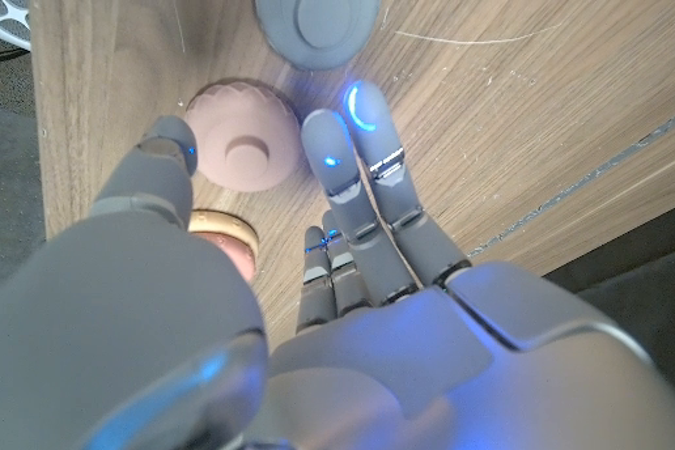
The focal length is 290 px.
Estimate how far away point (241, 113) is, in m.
0.174
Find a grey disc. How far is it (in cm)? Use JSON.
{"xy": [314, 24], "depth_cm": 13.5}
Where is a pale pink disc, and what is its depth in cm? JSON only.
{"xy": [246, 134], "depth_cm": 18.2}
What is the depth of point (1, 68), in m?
0.753
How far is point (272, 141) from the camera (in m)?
0.192
